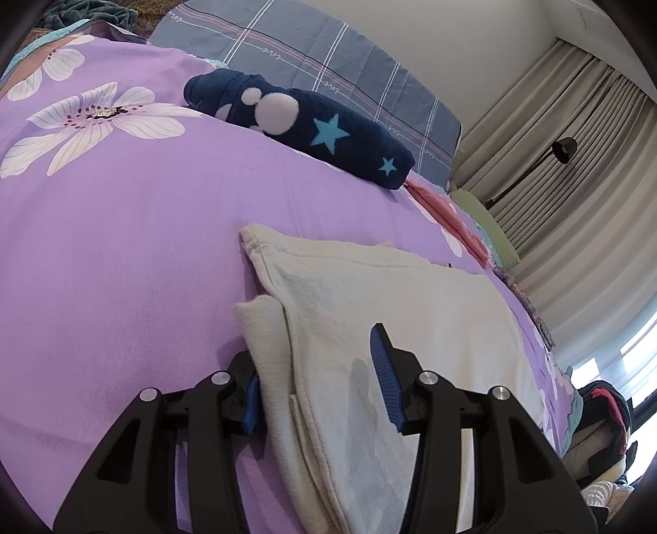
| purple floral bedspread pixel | (123, 255) |
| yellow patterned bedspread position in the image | not in the image |
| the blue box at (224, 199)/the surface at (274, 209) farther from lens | no blue box in view |
